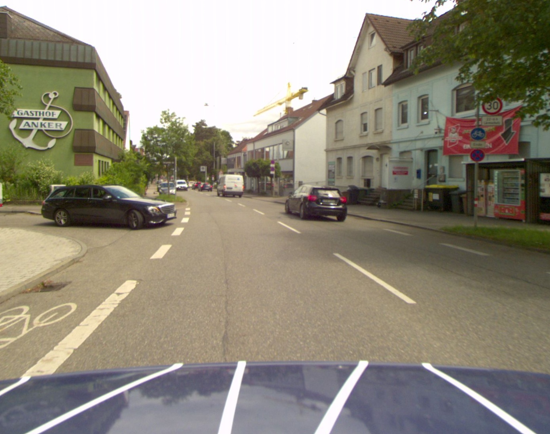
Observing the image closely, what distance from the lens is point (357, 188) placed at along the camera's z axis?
24.5 m

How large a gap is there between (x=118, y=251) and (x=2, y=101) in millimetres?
7270

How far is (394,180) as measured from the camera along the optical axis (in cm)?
2069

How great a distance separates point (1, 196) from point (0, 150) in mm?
5353

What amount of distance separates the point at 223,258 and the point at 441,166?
1554cm

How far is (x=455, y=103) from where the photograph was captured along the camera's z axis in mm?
18434

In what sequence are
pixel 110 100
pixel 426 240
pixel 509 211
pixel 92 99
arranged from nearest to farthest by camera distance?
pixel 426 240, pixel 509 211, pixel 92 99, pixel 110 100

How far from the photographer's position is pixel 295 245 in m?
9.23

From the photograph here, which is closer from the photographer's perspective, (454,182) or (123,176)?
(454,182)

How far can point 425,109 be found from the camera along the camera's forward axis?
23566mm

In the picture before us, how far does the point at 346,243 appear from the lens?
9798 millimetres

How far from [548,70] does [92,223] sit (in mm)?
13680

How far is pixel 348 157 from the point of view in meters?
28.3

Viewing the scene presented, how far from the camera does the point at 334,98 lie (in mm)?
29891

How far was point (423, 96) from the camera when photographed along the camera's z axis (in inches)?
798

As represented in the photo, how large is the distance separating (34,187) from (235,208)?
461 inches

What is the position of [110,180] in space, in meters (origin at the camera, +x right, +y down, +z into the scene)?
(-10.78, -2.36, 22.30)

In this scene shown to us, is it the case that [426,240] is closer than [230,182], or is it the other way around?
[426,240]

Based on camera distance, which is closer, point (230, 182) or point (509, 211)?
point (509, 211)

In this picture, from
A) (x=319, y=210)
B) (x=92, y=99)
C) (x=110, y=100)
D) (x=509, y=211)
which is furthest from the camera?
(x=110, y=100)

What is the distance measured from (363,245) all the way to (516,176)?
893 cm

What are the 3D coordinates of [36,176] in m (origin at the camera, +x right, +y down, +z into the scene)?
(-13.70, -2.31, 19.25)

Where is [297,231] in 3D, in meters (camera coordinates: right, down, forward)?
(0.65, 0.43, 11.95)
